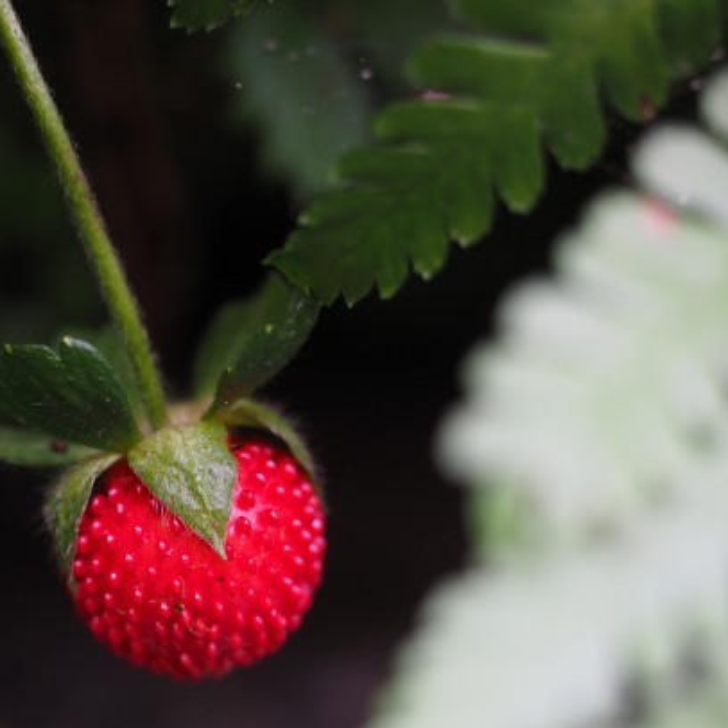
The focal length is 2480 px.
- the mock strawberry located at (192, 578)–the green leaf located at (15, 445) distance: 1.3 cm
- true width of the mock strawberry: 1.2 cm
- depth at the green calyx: 12.1 cm
